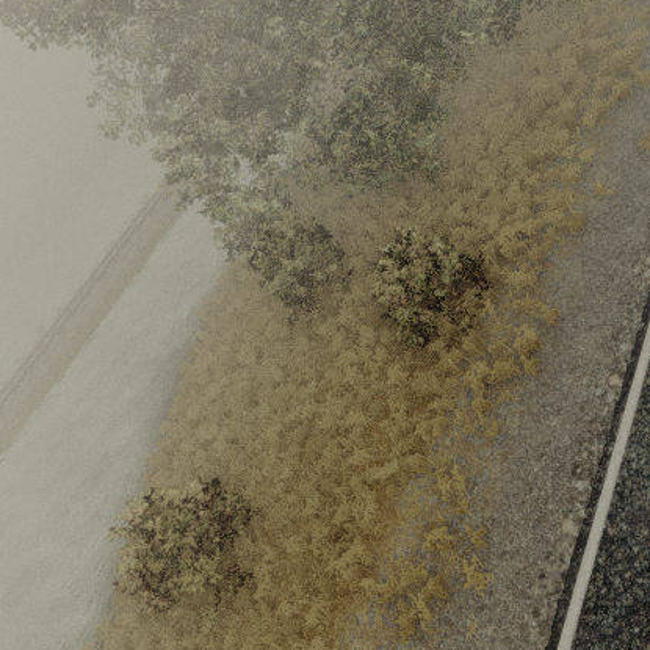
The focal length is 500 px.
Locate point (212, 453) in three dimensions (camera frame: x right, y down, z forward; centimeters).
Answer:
(-349, 395, 1504)

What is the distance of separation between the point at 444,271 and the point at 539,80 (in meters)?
8.86

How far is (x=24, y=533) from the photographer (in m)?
20.3

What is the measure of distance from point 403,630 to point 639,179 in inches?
449

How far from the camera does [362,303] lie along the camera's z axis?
51.9 feet

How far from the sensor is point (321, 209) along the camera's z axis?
2038cm

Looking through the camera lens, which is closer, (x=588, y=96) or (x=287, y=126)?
(x=588, y=96)

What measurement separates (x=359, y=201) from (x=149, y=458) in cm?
1216

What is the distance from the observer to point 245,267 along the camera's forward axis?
2135 centimetres

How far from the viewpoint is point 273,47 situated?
587 inches

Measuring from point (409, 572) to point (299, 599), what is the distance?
2.79 m

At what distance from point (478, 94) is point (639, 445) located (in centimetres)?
1457

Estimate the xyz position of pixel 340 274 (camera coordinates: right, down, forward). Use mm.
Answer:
(476, -1669, 17108)

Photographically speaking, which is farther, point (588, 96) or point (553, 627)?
point (588, 96)

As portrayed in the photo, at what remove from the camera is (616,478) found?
870 centimetres

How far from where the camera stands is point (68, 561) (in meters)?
17.2

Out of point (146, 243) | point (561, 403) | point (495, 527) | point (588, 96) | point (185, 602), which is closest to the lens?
point (495, 527)

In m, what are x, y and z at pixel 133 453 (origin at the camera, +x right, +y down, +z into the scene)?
(-7.40, 4.97, 18.74)

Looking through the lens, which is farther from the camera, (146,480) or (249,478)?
(146,480)

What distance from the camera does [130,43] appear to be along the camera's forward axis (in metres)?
17.8

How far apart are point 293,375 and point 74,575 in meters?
10.6

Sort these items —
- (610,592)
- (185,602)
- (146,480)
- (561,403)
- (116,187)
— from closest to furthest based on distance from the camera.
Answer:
(610,592) → (561,403) → (185,602) → (146,480) → (116,187)
